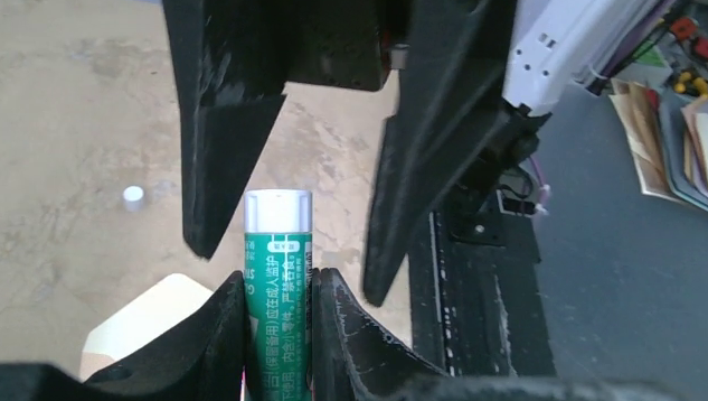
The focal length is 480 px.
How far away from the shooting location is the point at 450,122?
0.441 ft

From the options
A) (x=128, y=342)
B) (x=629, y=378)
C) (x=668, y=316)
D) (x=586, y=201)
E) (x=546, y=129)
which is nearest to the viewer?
(x=128, y=342)

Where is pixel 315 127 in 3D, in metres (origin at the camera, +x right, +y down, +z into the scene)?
(-0.052, -0.097, 0.638)

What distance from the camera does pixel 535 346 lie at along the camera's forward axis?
513 millimetres

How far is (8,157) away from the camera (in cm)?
49.3

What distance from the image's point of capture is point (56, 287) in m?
0.43

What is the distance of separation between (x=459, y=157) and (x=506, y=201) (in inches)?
19.28

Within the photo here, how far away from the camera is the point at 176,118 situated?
1.924 feet

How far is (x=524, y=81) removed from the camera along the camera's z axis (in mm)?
484

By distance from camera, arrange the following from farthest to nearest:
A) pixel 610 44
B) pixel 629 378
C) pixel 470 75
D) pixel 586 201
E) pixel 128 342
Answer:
pixel 610 44
pixel 586 201
pixel 629 378
pixel 128 342
pixel 470 75

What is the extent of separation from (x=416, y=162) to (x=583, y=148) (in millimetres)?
692

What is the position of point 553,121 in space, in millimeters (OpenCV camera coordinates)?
(302, -120, 757)

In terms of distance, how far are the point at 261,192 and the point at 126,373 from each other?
68 mm

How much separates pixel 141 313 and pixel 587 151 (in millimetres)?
639

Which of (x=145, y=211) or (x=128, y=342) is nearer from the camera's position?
(x=128, y=342)

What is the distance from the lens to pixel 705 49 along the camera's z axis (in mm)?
995

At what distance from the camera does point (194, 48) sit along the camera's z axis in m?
0.13

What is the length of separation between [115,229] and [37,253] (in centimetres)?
7.5

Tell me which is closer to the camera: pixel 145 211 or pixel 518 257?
pixel 145 211

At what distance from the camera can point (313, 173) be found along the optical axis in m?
0.59

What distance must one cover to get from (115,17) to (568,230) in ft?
2.27

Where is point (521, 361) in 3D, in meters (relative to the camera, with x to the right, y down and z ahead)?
(0.168, 0.162, 0.498)

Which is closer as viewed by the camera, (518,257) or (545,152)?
(518,257)
